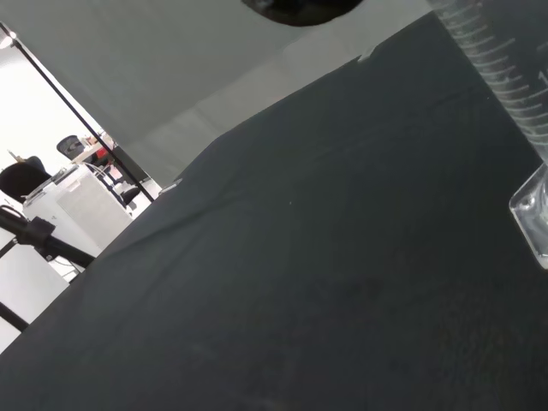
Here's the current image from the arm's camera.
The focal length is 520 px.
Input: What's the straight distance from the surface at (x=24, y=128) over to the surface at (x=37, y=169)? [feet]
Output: 14.5 feet
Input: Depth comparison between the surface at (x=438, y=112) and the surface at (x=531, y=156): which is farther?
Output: the surface at (x=438, y=112)
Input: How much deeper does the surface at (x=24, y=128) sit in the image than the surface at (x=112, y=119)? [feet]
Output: 16.2 feet
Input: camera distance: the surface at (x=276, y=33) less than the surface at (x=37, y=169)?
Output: yes
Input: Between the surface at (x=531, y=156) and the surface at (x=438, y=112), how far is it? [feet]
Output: 0.4 feet
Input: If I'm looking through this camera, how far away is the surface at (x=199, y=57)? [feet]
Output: 5.7 feet
